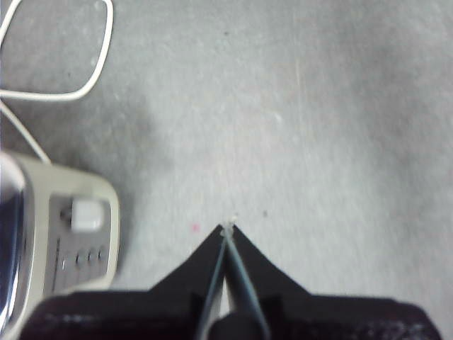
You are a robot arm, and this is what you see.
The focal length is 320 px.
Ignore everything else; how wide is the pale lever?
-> 3 centimeters
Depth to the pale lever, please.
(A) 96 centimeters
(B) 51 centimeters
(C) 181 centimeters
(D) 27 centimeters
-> (D)
